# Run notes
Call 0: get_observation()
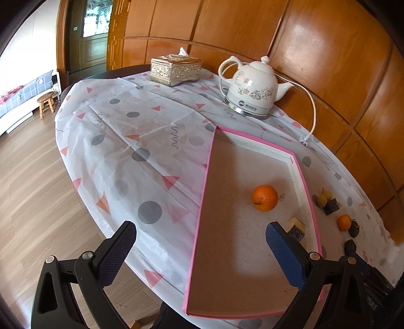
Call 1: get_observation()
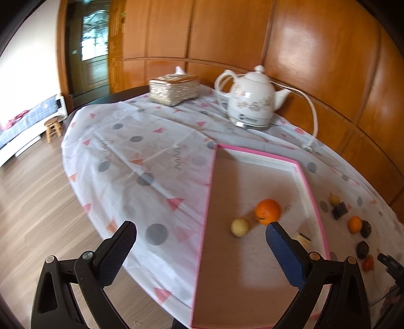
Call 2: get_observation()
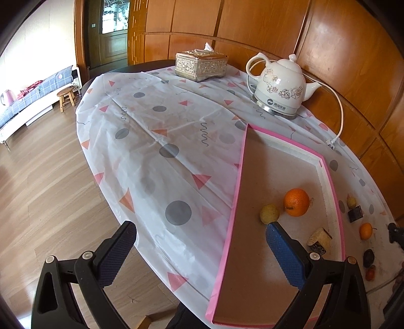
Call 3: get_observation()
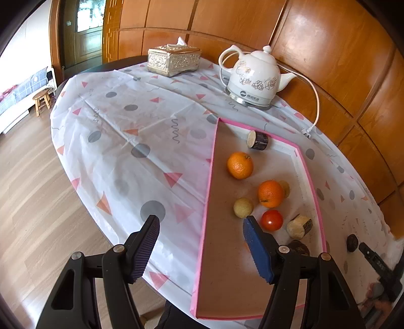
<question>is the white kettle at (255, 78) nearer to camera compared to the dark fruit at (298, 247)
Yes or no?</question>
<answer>no</answer>
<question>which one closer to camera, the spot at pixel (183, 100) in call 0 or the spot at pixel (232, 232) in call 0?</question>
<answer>the spot at pixel (232, 232) in call 0</answer>
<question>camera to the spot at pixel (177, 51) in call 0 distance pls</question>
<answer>60.1 cm</answer>
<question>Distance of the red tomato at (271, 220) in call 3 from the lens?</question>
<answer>17.6 cm</answer>
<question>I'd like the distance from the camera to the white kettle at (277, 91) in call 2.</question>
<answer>33.3 cm</answer>
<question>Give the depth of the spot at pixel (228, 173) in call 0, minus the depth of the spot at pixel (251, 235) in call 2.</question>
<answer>8.1 cm</answer>
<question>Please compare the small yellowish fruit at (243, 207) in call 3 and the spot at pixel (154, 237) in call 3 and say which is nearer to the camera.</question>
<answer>the spot at pixel (154, 237) in call 3</answer>
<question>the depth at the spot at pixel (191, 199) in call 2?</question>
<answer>19.0 cm</answer>
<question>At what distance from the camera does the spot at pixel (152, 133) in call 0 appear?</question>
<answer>27.7 cm</answer>
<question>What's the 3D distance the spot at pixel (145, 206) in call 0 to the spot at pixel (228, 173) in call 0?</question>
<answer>13.7 cm</answer>
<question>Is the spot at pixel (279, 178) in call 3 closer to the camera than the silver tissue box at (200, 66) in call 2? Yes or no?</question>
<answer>yes</answer>
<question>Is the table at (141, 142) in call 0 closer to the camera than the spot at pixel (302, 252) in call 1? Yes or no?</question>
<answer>no</answer>
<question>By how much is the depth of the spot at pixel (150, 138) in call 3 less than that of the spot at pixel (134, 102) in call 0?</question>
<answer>10.5 cm</answer>
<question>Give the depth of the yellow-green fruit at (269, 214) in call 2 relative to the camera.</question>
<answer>16.7 cm</answer>
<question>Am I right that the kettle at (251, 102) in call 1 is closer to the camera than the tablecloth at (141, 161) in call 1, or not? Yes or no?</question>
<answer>no</answer>
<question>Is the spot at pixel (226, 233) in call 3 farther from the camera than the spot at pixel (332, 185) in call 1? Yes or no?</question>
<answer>no</answer>
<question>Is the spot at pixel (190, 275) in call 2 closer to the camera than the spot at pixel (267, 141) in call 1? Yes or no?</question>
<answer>yes</answer>
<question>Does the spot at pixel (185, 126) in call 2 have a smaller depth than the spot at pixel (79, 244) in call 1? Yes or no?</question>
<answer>no</answer>
